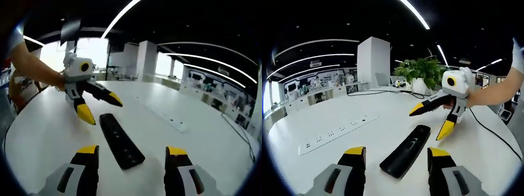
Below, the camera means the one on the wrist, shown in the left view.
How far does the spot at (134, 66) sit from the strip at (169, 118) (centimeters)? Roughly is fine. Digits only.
387
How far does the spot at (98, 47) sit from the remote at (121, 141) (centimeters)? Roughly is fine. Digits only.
409
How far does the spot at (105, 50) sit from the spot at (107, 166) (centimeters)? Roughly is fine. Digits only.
408
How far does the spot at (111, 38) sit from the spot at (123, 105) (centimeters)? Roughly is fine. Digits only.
424
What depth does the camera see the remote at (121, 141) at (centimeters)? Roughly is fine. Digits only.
15
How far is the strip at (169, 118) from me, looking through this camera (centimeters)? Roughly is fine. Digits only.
27
